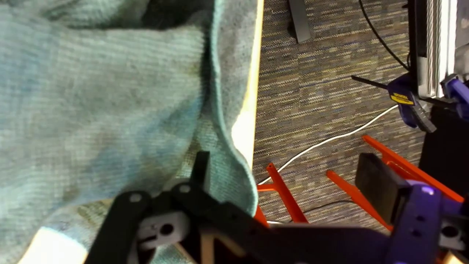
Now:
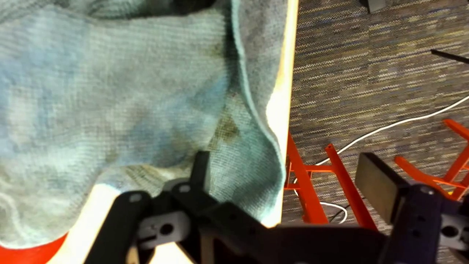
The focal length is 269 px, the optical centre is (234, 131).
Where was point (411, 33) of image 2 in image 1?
[332, 61]
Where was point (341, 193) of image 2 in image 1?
[283, 209]
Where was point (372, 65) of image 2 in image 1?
[303, 89]
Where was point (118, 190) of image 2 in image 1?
[62, 232]
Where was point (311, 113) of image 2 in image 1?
hidden
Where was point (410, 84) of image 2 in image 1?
[334, 106]
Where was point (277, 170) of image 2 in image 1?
[252, 193]
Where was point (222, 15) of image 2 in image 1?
[201, 32]
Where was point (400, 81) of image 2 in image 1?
[326, 103]
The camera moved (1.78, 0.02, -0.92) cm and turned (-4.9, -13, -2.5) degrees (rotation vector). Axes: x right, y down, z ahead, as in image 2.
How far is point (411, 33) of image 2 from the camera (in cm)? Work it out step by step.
Same point in image 1: (332, 61)
Lens distortion: small
Without the rotation = (332, 61) rotated by (4.9, 13, 2.5) degrees = (417, 32)
Disparity in x = 417 − 411 = 6 px, too small to triangulate
Depth ≈ 114.7 cm
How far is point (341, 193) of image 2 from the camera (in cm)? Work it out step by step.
Same point in image 1: (283, 209)
Lens distortion: small
Without the rotation = (283, 209) rotated by (4.9, 13, 2.5) degrees = (345, 192)
Disparity in x = 345 − 341 = 4 px, too small to triangulate
Depth ≈ 153.5 cm
